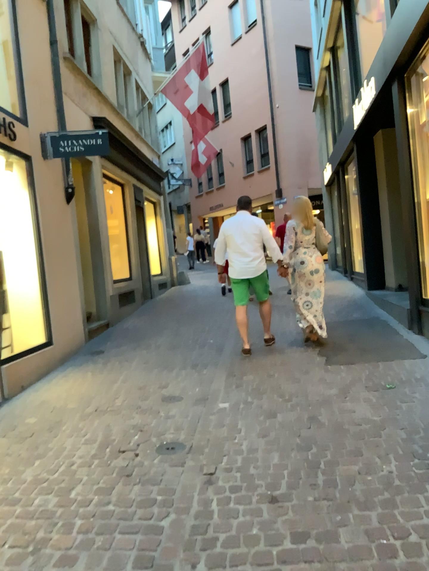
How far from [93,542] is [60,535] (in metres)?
0.19

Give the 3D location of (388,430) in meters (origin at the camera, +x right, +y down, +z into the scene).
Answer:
(1.10, 0.95, 3.01)

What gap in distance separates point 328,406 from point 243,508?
1.39 meters

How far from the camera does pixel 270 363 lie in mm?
4820

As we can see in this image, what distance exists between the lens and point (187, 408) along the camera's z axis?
12.5ft

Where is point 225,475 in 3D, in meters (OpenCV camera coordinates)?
(0.07, 1.11, 2.71)

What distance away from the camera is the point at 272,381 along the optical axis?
4262mm

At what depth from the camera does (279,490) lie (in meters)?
2.47

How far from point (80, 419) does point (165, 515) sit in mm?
1538

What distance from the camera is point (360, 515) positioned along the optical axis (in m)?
2.19

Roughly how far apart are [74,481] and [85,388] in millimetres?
1788

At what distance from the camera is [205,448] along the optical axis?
10.1 feet

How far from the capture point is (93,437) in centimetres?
335

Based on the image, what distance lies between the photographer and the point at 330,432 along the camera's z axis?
121 inches

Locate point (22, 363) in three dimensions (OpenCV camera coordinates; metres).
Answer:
(-1.88, 0.83, 4.73)

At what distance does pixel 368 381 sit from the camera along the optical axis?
3.94m
